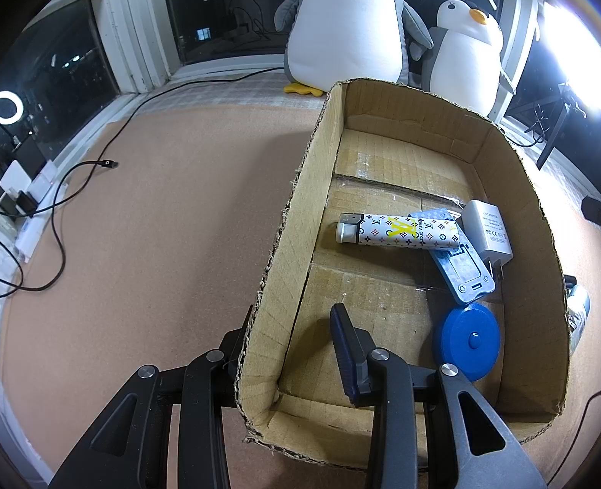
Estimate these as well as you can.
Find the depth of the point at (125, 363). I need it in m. About 0.115 m from the camera.
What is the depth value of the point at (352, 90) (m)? About 0.188 m.
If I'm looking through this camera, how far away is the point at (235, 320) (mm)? 134 mm or so.
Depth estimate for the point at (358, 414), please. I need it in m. It's roughly 0.097 m from the lens.
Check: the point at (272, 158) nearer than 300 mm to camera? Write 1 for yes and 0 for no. 1
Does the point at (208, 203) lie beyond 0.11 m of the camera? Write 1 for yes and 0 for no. 1
